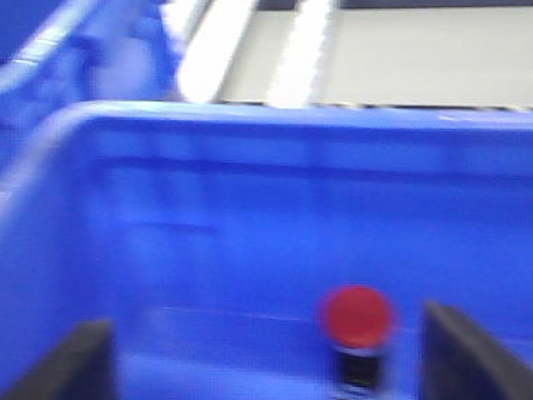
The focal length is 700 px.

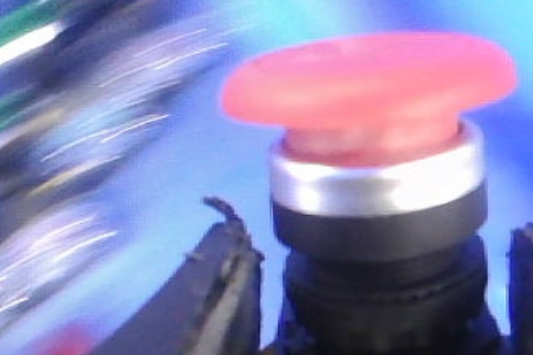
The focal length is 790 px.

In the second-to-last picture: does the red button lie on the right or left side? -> right
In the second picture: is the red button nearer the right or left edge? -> right
